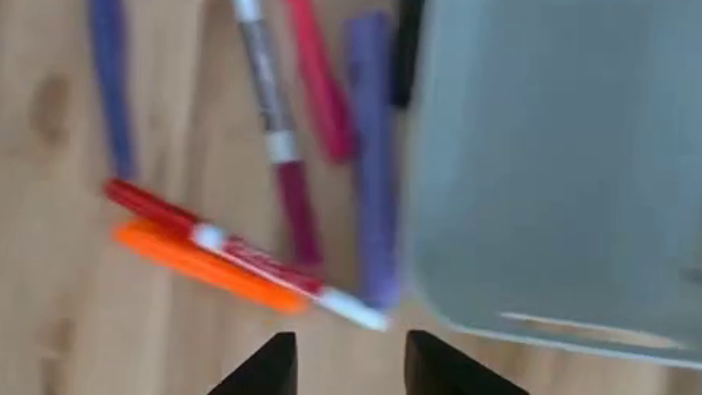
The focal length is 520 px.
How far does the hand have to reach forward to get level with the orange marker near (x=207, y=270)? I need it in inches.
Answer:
Approximately 4.4 in.
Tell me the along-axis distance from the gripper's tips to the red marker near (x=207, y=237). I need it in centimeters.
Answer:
Approximately 11.5 cm.
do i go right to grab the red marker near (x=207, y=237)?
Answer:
No.
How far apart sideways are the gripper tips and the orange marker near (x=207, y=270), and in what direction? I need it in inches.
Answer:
2.2 in to the left.
